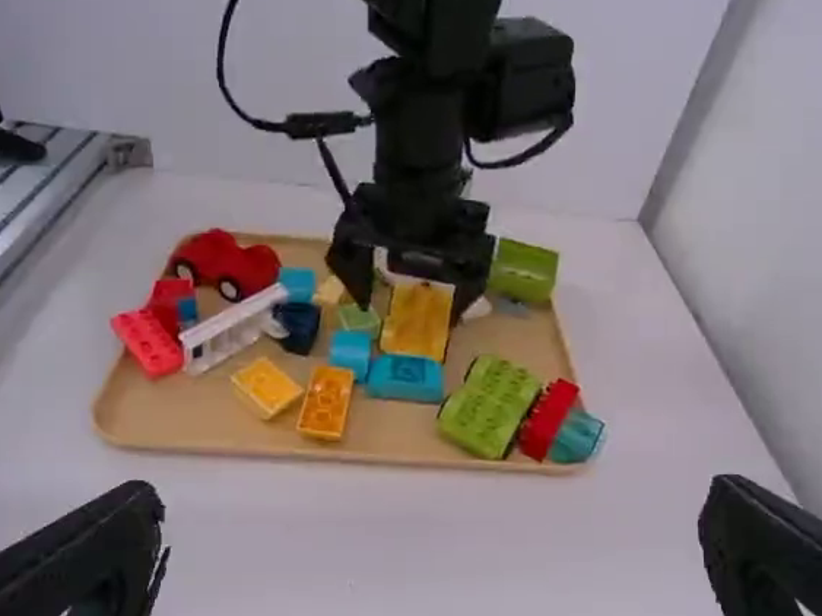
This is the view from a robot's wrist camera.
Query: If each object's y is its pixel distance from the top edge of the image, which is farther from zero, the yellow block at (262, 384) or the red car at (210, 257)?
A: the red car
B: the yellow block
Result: B
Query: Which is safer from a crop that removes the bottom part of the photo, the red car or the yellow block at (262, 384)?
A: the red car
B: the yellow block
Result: A
